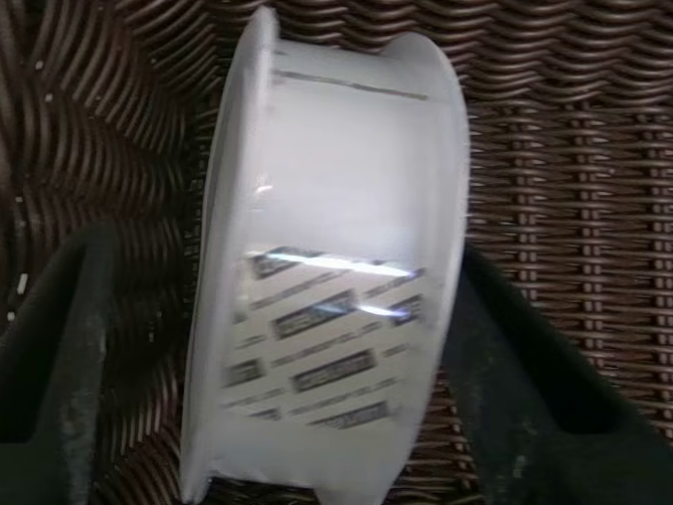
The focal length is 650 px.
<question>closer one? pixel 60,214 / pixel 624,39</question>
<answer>Pixel 60,214.</answer>
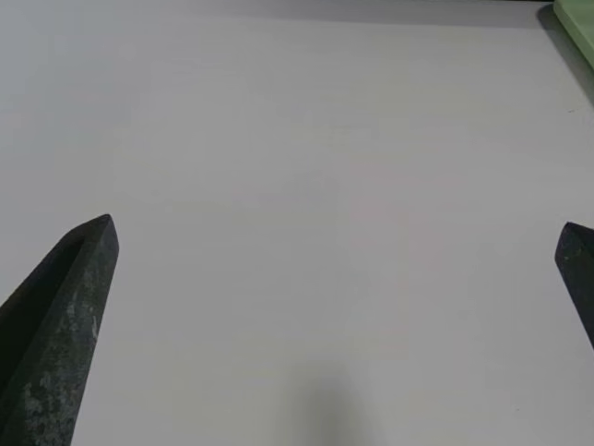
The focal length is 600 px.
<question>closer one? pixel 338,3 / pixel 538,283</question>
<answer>Pixel 538,283.</answer>
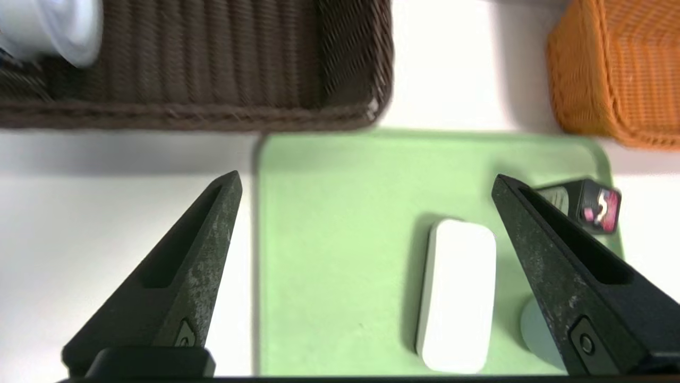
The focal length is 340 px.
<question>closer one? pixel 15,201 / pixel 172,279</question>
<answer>Pixel 172,279.</answer>
